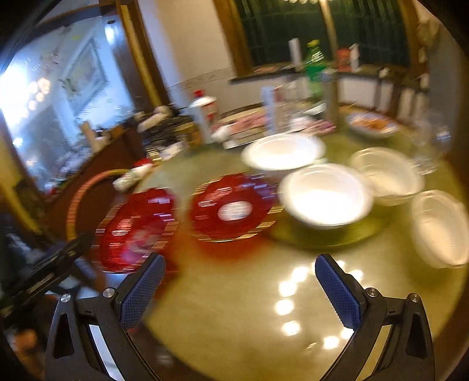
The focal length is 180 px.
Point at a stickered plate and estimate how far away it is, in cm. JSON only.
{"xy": [234, 209], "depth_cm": 32.1}
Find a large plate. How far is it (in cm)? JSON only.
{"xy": [138, 231], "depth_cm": 33.3}
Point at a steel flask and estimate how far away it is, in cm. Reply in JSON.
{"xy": [329, 91], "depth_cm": 41.9}
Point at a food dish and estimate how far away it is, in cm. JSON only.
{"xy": [372, 124], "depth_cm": 43.3}
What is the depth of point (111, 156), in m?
1.06
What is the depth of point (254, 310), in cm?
21.8
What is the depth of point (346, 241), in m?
0.24
